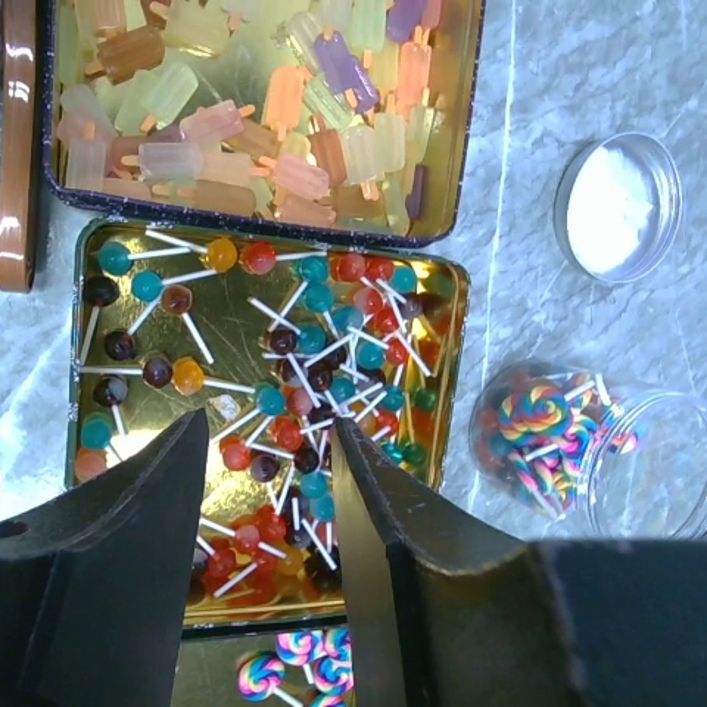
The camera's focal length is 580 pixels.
Input: Left or right: which way must the jaws travel to line up with the rainbow lollipop at column 261, row 673?
Output: Left.
Input: What's the camera's distance to the rainbow lollipop at column 261, row 673, in millimeters?
Output: ~312 millimeters.
